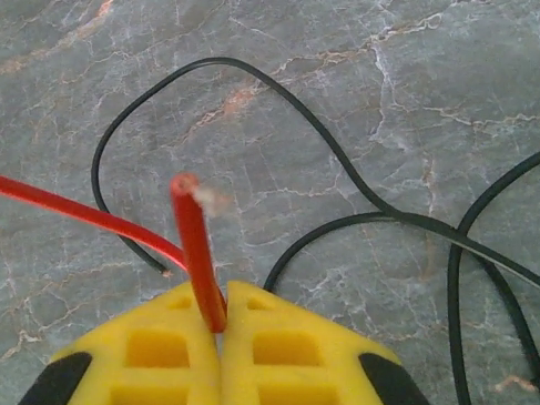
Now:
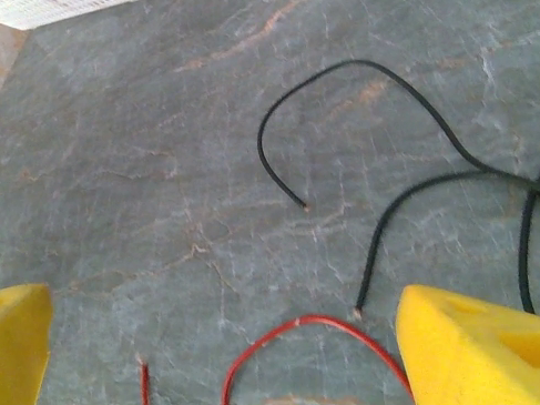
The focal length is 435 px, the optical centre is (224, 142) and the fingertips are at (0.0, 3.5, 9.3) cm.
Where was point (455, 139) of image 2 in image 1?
[350, 167]
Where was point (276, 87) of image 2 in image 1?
[117, 95]
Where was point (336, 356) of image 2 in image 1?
out of view
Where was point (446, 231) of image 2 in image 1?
[350, 299]
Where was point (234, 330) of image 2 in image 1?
out of view
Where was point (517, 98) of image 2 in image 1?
[421, 104]
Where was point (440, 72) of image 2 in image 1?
[324, 70]
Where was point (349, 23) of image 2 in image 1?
[205, 5]
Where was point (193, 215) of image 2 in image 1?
[19, 287]
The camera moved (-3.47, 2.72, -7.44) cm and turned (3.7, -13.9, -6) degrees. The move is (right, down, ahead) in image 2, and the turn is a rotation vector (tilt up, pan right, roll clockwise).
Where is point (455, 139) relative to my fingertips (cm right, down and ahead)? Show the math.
Match in image 1: (350, 167)
Lens distortion: small
With the camera's turn undone = (350, 167) rotated by (-3.7, 13.9, 6) degrees = (472, 220)
Shift in y = 220 - 139 = 81 px
Pixels from centre = 220 - 142 = 78 px
Depth = (focal length · move down - pixels from centre · move ahead) / shift = (435 · 2.72 - 78 · (-7.44)) / 81 = (1183.2 - (-580.32)) / 81 = 1763.52 / 81 = 21.8 cm
Right of the camera ≈ 11.8 cm
Down from the camera ≈ -0.2 cm
Offset = (right, down, depth) - fingertips = (11.8, -0.2, 21.8) - (0.0, 3.5, 9.3) = (11.8, -3.7, 12.5) cm
Between the fingers? no
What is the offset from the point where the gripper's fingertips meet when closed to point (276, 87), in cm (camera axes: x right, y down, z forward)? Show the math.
Match in image 1: (117, 95)
Lens distortion: small
With the camera's turn undone = (117, 95) rotated by (-3.7, 13.9, 6) degrees = (229, 119)
Shift in x = 229 - 276 = -47 px
Pixels from centre = 229 - 224 = 5 px
Depth = (focal length · move right - pixels from centre · move ahead) / shift = (435 · (-3.47) - 5 · (-7.44)) / (-47) = (-1509.45 - (-37.2)) / (-47) = -1472.25 / (-47) = 31.3 cm
Right of the camera = (x - centre x) · depth / focal length = (276 - 224) · 31.3 / 435 = 3.7 cm
Down from the camera = (y - centre y) · depth / focal length = (87 - 142) · 31.3 / 435 = -4.0 cm
Offset = (right, down, depth) - fingertips = (3.7, -4.0, 31.3) - (0.0, 3.5, 9.3) = (3.7, -7.5, 22.0) cm
Between the fingers? no
